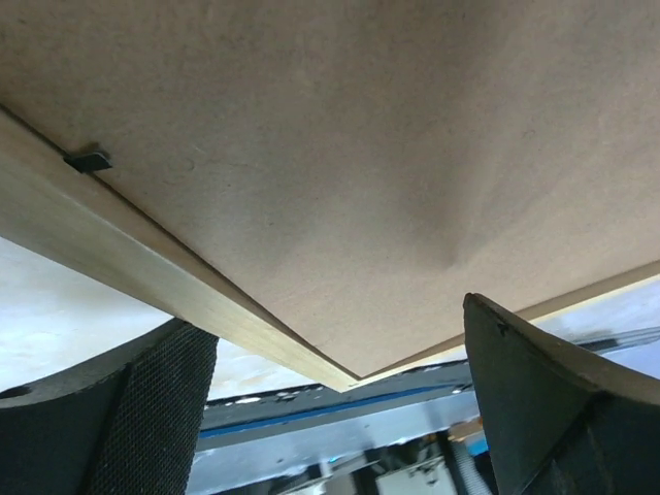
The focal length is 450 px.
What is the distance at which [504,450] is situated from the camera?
4.33 inches

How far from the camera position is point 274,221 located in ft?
0.357

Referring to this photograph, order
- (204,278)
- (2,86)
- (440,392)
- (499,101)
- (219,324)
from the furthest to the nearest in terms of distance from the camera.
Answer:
(440,392), (219,324), (204,278), (499,101), (2,86)

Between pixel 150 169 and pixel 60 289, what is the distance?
56mm

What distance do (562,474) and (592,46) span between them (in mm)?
84

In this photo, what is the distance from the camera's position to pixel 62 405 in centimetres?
6.4

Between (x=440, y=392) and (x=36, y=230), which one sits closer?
(x=36, y=230)

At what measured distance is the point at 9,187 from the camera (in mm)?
71

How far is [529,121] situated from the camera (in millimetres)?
102

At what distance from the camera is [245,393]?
267mm

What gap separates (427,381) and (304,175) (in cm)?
33.9

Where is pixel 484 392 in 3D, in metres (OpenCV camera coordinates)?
(0.044, 0.041, 0.125)

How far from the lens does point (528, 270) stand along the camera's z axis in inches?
7.70

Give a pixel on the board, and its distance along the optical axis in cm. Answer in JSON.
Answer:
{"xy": [362, 155], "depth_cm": 9.7}

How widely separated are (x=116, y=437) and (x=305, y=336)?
0.111 m

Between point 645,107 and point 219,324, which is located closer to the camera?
point 645,107

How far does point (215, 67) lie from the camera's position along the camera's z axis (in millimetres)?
69

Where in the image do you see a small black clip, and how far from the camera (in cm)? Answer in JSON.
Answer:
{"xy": [89, 160], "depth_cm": 7.7}

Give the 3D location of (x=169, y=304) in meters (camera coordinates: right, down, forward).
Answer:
(-0.042, 0.015, 0.117)
